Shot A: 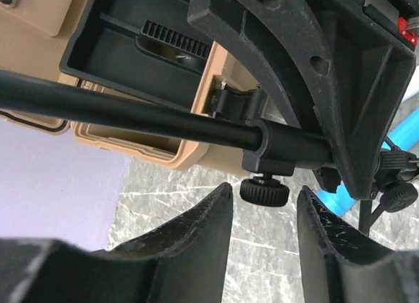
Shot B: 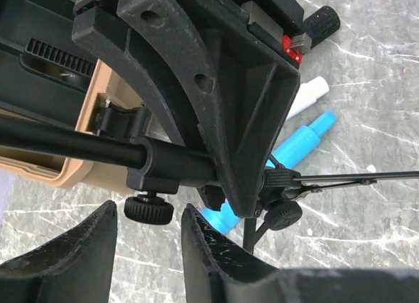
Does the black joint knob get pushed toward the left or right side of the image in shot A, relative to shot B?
right
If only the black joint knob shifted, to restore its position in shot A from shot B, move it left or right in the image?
right
